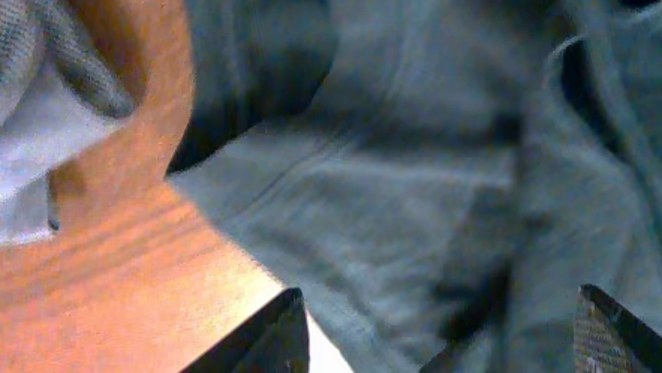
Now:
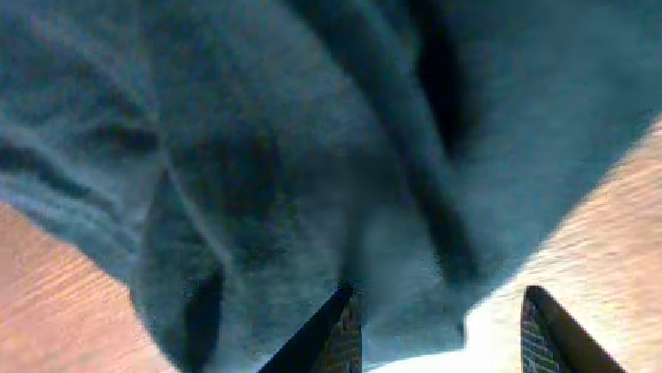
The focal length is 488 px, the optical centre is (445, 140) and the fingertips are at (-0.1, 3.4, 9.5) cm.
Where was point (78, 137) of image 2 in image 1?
[404, 277]
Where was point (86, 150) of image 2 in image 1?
[405, 288]
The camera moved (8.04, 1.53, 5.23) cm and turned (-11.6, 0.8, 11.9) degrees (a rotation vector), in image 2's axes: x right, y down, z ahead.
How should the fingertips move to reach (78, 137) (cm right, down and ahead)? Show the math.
In image 1: (404, 277)
Lens distortion: small
Corrected for the turn = (404, 277) rotated by (11.6, -0.8, -11.9) degrees = (417, 181)
Parallax in x = 417 − 78 = 339 px
Pixels from centre = 417 − 445 = -28 px
Depth = (focal length × move right − pixels from centre × move ahead) ÷ parallax = (488 × 8.04 − (-28) × 5.23) ÷ 339 = (3923.52 − (-146.44)) ÷ 339 = 4069.96 ÷ 339 = 12.0 cm
Right of the camera = (x − centre x) × depth ÷ focal length = (78 − 445) × 12.0 ÷ 488 = -9.0 cm
Down from the camera = (y − centre y) × depth ÷ focal length = (137 − 140) × 12.0 ÷ 488 = -0.1 cm
From the fingertips = (right, down, depth) − fingertips = (-9.0, -0.1, 12.0) − (-0.1, 3.4, 9.5) = (-8.9, -3.5, 2.5) cm
Would the fingertips close on that exact spot? no
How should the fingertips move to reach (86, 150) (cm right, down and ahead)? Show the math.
In image 1: (405, 288)
Lens distortion: small
Corrected for the turn = (405, 288) rotated by (11.6, -0.8, -11.9) degrees = (420, 191)
Parallax in x = 420 − 86 = 334 px
Pixels from centre = 420 − 445 = -25 px
Depth = (focal length × move right − pixels from centre × move ahead) ÷ parallax = (488 × 8.04 − (-25) × 5.23) ÷ 334 = (3923.52 − (-130.75)) ÷ 334 = 4054.27 ÷ 334 = 12.1 cm
Right of the camera = (x − centre x) × depth ÷ focal length = (86 − 445) × 12.1 ÷ 488 = -8.9 cm
Down from the camera = (y − centre y) × depth ÷ focal length = (150 − 140) × 12.1 ÷ 488 = 0.2 cm
From the fingertips = (right, down, depth) − fingertips = (-8.9, 0.2, 12.1) − (-0.1, 3.4, 9.5) = (-8.8, -3.2, 2.6) cm
Would the fingertips close on that exact spot? no
